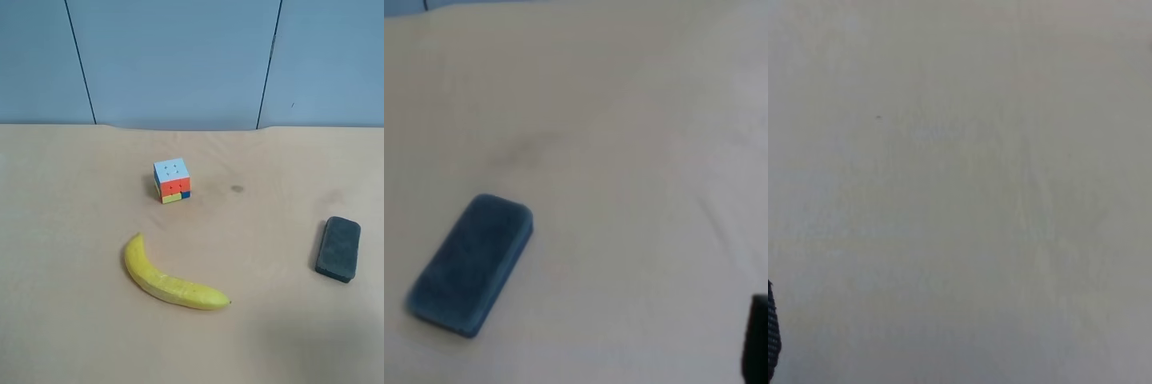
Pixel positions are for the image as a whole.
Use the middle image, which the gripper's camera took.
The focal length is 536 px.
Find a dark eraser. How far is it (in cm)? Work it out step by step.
Pixel: (470, 265)
Edge pixels: (441, 245), (506, 281)
Span in the image = √((506 - 441)² + (281 - 245)²) = 74 px
Actual span ≈ 5.9 cm
Distance = focal length · actual span / span in the image = 536 · 5.9 / 74 = 42.7 cm
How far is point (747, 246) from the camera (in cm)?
42.8
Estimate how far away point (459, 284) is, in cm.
39.4
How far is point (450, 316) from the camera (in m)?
0.380
